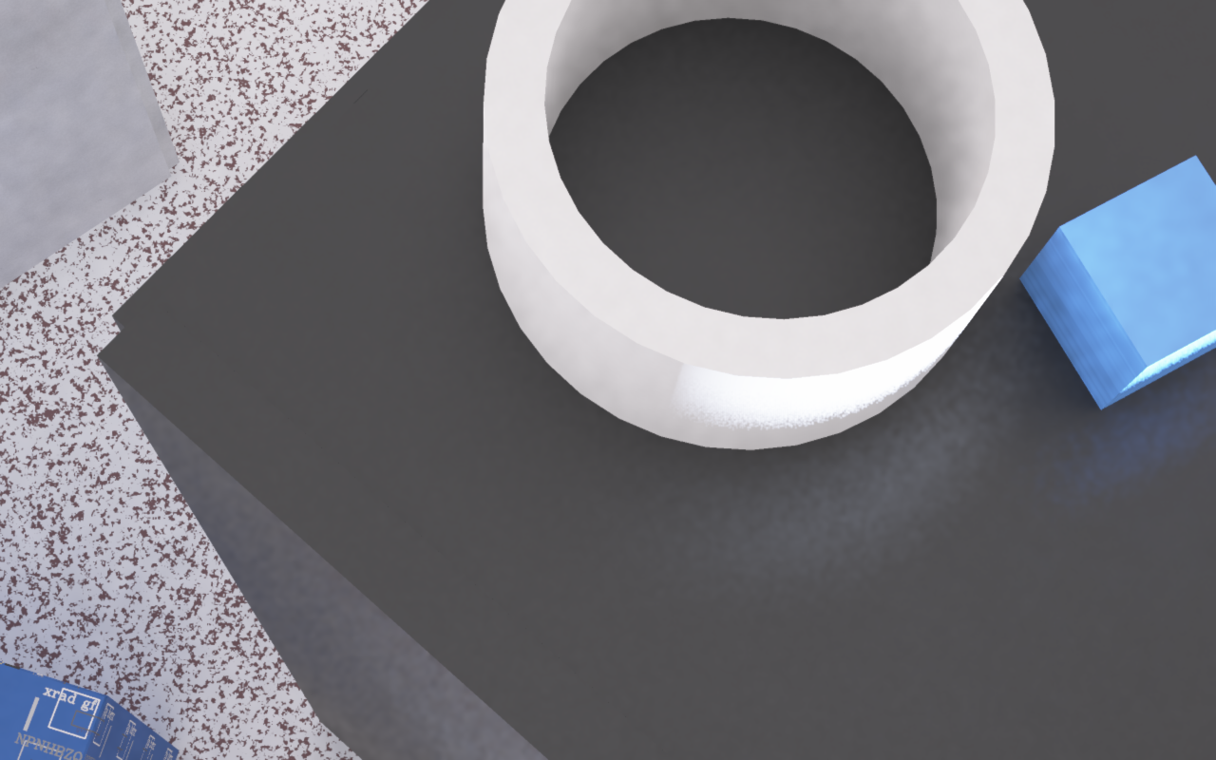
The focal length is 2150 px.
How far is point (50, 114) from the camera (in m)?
0.876
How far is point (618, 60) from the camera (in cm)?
41.2
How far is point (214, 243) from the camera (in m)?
0.397
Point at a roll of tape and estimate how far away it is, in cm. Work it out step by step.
Location: (731, 361)
Endpoints: (485, 225), (1032, 225)
Size in pixels = 1032 - 485 = 547 px
Real size ≈ 9.5 cm
Distance = focal length × real size / size in pixels = 2150 × 9.5 / 547 = 37.3 cm
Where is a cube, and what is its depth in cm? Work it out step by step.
Location: (1133, 282)
Endpoints: (1102, 204), (1188, 362)
Size in pixels = √((1188 - 1102)² + (362 - 204)²) = 180 px
Real size ≈ 3.4 cm
Distance = focal length × real size / size in pixels = 2150 × 3.4 / 180 = 40.6 cm
